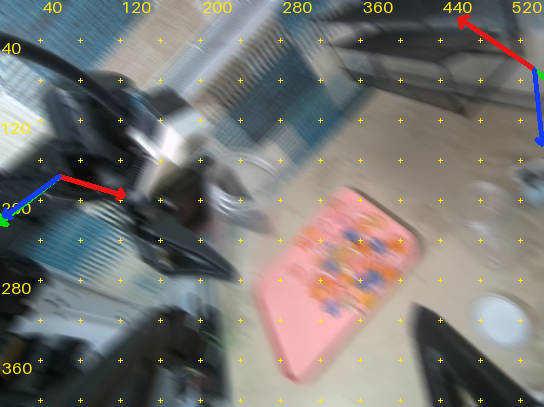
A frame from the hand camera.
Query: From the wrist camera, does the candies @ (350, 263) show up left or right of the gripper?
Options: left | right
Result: right
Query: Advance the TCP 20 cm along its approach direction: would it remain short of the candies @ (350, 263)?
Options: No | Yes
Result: Yes
